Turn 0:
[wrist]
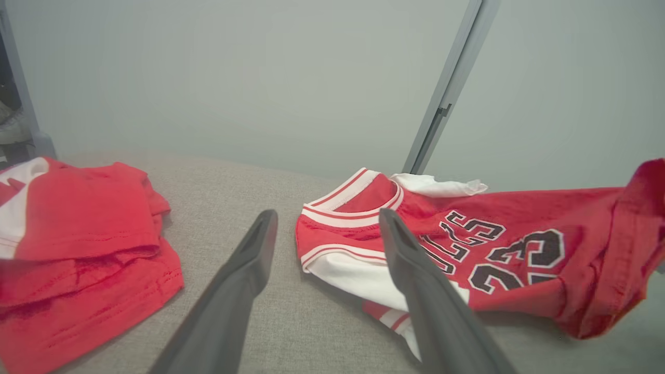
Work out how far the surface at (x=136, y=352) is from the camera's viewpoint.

Around 6.0 inches.

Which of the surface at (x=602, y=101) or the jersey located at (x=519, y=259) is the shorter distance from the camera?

The jersey located at (x=519, y=259).

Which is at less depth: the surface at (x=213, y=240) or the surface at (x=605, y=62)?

The surface at (x=213, y=240).

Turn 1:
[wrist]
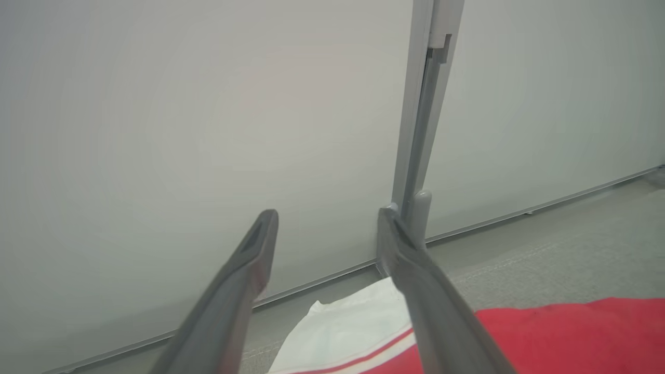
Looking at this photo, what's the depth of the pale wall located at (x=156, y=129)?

Around 9.9 inches.

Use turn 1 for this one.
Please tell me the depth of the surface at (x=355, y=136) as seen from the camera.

Around 14.1 inches.

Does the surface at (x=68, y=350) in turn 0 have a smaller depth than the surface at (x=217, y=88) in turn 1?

Yes.

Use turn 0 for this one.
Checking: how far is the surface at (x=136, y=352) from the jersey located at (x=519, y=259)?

Around 12.8 inches.

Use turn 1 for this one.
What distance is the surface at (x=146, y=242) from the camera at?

Around 13.0 inches.

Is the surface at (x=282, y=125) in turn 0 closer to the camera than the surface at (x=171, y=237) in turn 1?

No.

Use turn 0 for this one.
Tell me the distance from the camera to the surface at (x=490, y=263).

Around 10.4 inches.

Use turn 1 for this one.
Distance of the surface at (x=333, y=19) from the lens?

Around 10.0 inches.

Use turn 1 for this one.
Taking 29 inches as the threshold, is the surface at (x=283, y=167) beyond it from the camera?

No.

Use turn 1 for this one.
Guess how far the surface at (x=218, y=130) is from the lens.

Around 10.9 inches.

